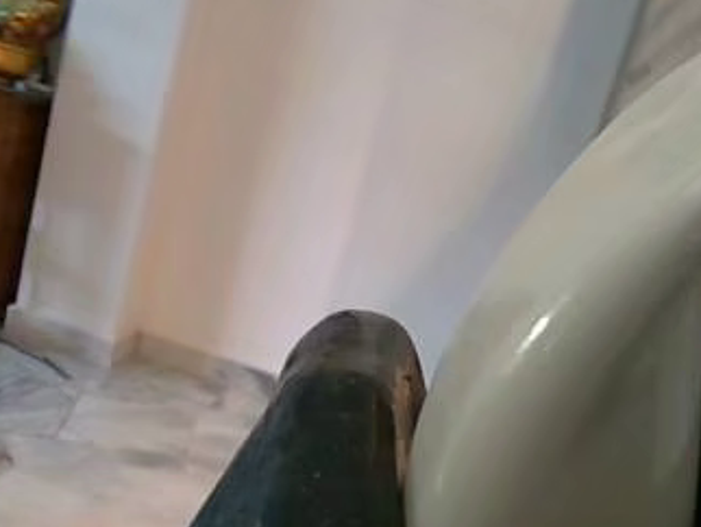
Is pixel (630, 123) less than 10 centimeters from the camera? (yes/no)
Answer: Yes
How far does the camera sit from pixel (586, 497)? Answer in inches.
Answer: It's about 2.1 inches away.
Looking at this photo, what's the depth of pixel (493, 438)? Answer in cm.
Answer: I'd say 5.6 centimeters.
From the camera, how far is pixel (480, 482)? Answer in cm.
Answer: Around 5.6 centimeters.
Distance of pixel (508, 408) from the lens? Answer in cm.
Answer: About 5.5 centimeters from the camera.
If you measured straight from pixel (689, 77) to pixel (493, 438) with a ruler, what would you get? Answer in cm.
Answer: About 3.2 centimeters.
